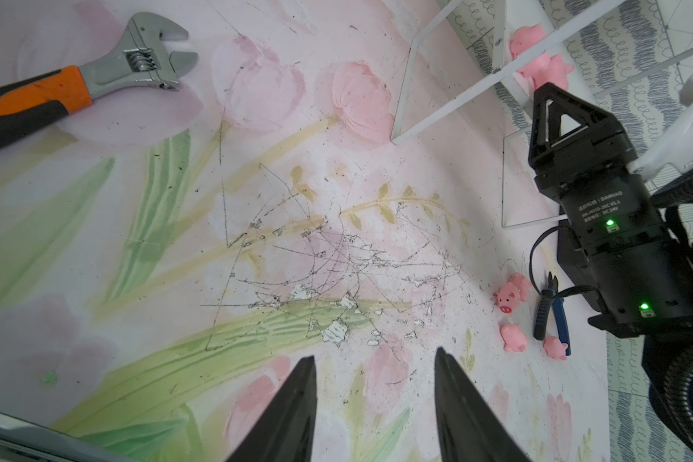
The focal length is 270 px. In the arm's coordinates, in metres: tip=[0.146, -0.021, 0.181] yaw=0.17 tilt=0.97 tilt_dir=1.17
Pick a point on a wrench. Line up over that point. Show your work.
Wrench: at (144, 54)
Where the gripper would land: (245, 334)
Gap right in the image: about -0.102 m
Gap up in the image: about 0.197 m
Image right, in the arm's axes = (cos(yaw), sin(yaw)) = (cos(0.17), sin(0.17)) = (0.986, 0.169)
Image up, in the arm's axes = (-sin(yaw), cos(yaw)) = (-0.169, 0.986)
Move = gap right * image right + gap up * image up = -0.102 * (0.986, 0.169) + 0.197 * (-0.169, 0.986) = (-0.134, 0.177) m
Target = tip + move = (0.146, -0.021) + (-0.134, 0.177) = (0.012, 0.156) m
Length of the move = sqrt((-0.134)^2 + 0.177^2) = 0.222 m
Lined up before moving (within 0.02 m)? 0.222 >= 0.02, so no
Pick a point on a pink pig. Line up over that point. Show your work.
Pink pig: at (516, 341)
Where the gripper would land: (245, 334)
Gap right in the image: about 0.391 m
Gap up in the image: about -0.030 m
Image right, in the arm's axes = (cos(yaw), sin(yaw)) = (cos(0.17), sin(0.17)) = (0.986, 0.169)
Image up, in the arm's axes = (-sin(yaw), cos(yaw)) = (-0.169, 0.986)
Move = gap right * image right + gap up * image up = 0.391 * (0.986, 0.169) + (-0.030) * (-0.169, 0.986) = (0.391, 0.036) m
Target = tip + move = (0.146, -0.021) + (0.391, 0.036) = (0.537, 0.015) m
Length of the move = sqrt(0.391^2 + 0.036^2) = 0.393 m
Lined up before moving (within 0.02 m)? 0.393 >= 0.02, so no
